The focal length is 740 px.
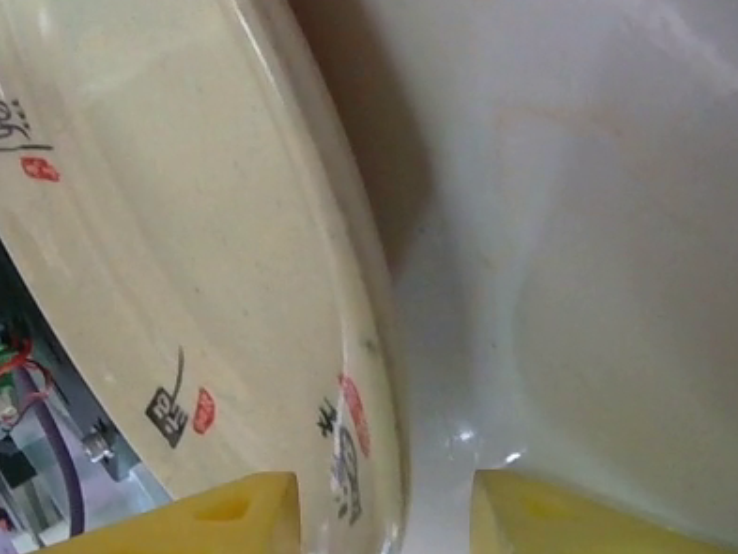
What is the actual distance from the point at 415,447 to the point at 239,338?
1.61 inches

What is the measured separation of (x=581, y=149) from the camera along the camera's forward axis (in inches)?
2.42

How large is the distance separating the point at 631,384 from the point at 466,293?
0.02m

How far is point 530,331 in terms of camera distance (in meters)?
0.08

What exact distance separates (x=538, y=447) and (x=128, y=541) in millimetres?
45

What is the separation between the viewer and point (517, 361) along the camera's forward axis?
0.08 m

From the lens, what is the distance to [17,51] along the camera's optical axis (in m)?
0.15

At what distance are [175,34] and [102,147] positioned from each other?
0.05m

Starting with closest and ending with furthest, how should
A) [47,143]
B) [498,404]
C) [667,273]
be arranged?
[667,273]
[498,404]
[47,143]

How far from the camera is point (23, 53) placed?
0.15m

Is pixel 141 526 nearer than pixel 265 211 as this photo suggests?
Yes

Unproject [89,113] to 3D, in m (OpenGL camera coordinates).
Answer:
(-0.053, 0.031, -0.139)

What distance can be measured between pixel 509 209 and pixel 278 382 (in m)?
0.07

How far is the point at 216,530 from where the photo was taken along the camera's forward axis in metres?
0.07

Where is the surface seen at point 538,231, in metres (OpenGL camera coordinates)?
(0.016, 0.004, -0.070)

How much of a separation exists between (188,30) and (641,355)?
6.8 cm

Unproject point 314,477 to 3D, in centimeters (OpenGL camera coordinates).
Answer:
(-0.9, -3.4, -12.5)

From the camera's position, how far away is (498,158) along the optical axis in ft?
0.23

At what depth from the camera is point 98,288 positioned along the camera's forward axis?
173 millimetres

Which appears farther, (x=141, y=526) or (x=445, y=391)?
(x=445, y=391)

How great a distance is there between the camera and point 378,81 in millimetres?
77

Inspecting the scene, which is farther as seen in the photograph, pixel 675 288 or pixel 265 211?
pixel 265 211

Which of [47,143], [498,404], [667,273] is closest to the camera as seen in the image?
[667,273]
